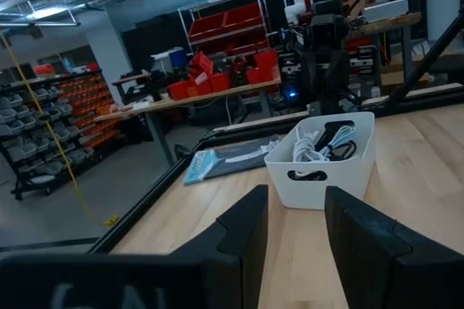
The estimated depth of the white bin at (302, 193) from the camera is 16.1 inches.
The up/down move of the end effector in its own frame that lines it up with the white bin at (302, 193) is 5.5 inches down.
